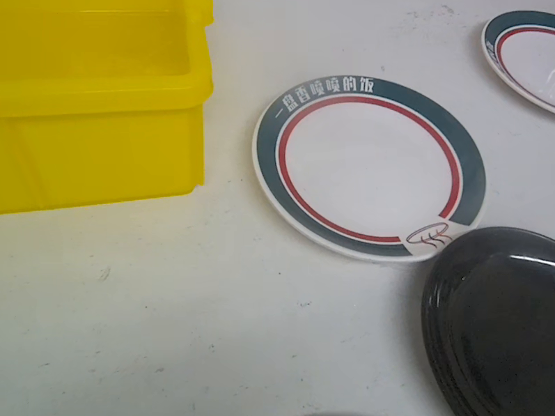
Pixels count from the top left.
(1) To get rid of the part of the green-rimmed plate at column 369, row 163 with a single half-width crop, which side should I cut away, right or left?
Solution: right
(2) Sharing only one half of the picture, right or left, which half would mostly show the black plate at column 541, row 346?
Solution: right
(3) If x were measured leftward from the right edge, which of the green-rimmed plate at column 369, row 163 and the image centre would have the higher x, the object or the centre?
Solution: the centre
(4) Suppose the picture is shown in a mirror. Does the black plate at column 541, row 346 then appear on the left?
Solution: yes
